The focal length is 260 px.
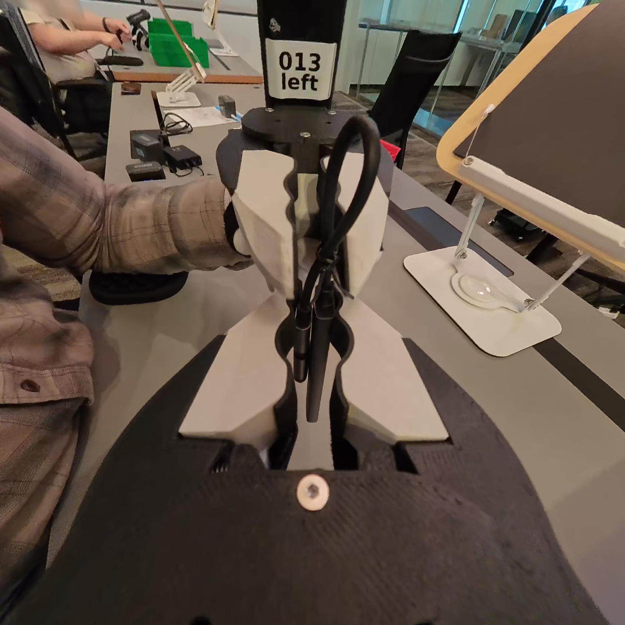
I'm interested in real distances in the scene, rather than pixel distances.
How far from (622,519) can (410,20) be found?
6.356 metres

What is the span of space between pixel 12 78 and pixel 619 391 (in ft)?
8.528

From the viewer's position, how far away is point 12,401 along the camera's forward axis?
0.612 feet

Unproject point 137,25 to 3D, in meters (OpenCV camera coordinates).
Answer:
(-1.055, -1.725, 1.578)

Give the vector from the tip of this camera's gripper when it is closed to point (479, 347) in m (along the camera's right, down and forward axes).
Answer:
(0.234, 0.065, 0.216)

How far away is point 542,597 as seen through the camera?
1.52 inches

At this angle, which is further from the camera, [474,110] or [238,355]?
[474,110]

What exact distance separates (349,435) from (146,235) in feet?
1.099

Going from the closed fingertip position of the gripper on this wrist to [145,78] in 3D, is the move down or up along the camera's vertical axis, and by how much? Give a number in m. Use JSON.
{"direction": "up", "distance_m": 1.175}

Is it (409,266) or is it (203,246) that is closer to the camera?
(203,246)

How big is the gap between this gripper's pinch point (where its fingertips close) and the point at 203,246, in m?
0.186

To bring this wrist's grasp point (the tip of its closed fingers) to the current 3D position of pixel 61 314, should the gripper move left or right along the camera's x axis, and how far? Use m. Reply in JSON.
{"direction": "left", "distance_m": 0.283}

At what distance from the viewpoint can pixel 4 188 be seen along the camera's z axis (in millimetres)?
239

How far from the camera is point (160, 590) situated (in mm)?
39

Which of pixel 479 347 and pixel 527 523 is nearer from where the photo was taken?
pixel 527 523

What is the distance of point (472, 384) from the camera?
1.093 feet

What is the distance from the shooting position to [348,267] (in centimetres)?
9.8

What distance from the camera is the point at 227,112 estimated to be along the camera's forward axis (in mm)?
1073

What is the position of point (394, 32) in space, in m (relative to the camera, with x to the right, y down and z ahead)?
(1.285, -4.395, 4.115)

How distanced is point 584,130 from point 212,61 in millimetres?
2132

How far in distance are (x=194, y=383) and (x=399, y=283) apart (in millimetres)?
418

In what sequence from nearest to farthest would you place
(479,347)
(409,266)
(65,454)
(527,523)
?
(527,523)
(65,454)
(479,347)
(409,266)

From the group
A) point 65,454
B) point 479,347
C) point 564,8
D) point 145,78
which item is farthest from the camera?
point 564,8

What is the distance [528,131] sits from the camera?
1.053 ft

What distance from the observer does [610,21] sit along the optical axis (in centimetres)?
30.3

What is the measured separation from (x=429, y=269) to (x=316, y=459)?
1.206 ft

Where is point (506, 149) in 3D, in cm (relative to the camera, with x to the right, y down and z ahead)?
(24.4, -20.5, 33.0)
